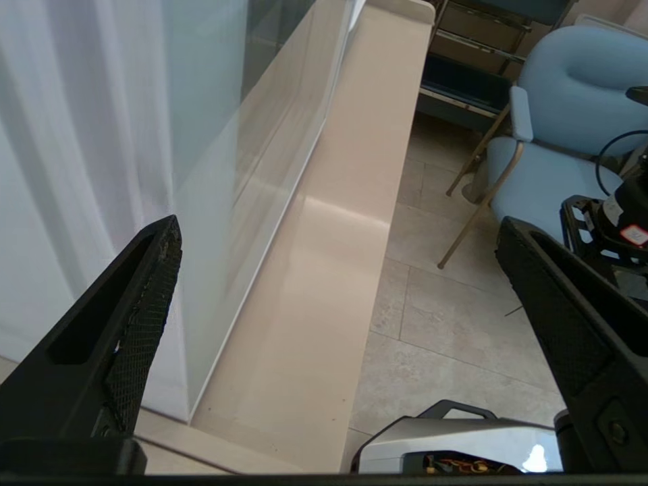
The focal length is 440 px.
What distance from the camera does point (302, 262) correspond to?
0.42m

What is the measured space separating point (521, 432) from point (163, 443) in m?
1.09

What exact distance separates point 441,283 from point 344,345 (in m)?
1.40

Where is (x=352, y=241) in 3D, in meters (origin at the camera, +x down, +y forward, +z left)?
(-0.001, 0.453, -0.029)

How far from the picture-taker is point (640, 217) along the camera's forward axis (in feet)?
2.01

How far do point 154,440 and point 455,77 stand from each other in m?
2.23

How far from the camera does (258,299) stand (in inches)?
15.15

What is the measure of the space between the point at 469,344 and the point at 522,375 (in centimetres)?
20.6

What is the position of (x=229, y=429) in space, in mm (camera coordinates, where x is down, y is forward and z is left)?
(133, 308, 67)

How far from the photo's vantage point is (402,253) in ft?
5.69

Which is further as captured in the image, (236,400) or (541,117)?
(541,117)

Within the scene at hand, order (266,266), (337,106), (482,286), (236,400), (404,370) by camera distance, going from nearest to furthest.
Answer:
(236,400), (266,266), (337,106), (404,370), (482,286)

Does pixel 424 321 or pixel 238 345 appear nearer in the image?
pixel 238 345

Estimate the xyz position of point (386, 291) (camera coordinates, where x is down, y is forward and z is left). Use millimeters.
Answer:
(172, 1586, -223)

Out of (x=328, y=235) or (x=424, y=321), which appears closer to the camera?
(x=328, y=235)

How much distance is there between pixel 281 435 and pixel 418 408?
114.0cm

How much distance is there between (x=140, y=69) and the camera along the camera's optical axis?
0.337 ft

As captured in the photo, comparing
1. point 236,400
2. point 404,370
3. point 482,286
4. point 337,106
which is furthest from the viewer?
point 482,286

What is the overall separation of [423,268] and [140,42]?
1680 mm

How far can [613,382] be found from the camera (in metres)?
0.08

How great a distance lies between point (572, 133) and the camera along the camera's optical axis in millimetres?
1647

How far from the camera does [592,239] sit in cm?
66.6

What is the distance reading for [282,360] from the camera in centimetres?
35.2
